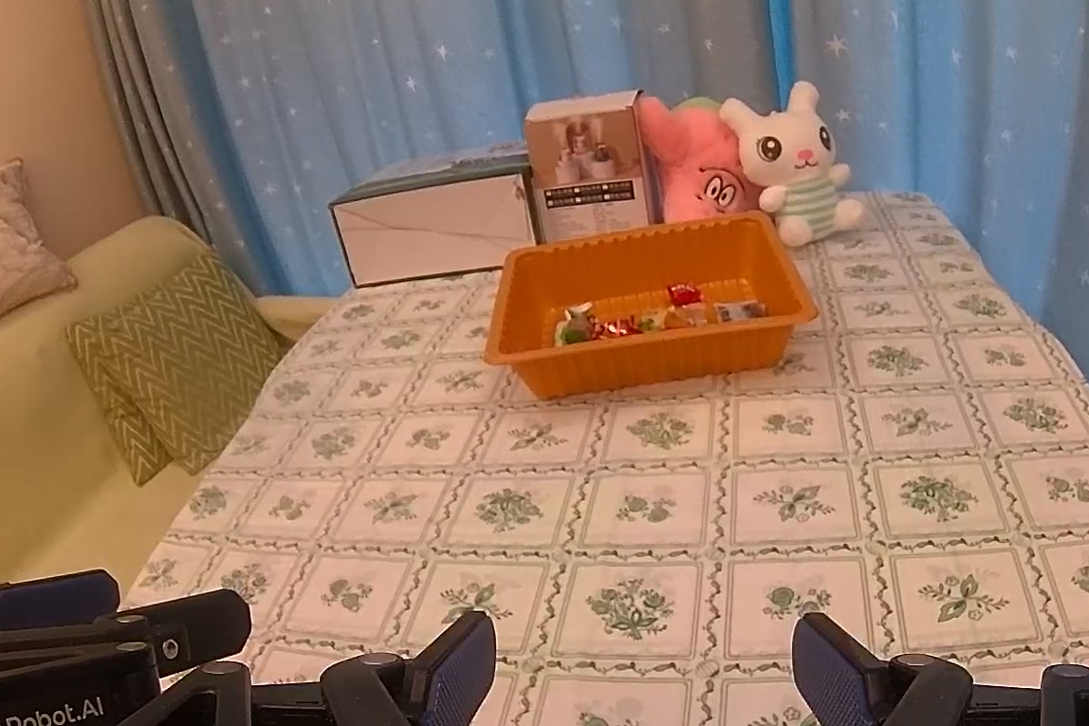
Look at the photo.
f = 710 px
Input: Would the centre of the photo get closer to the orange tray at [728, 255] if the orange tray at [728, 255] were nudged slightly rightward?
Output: no
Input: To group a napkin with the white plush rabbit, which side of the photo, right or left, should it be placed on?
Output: right
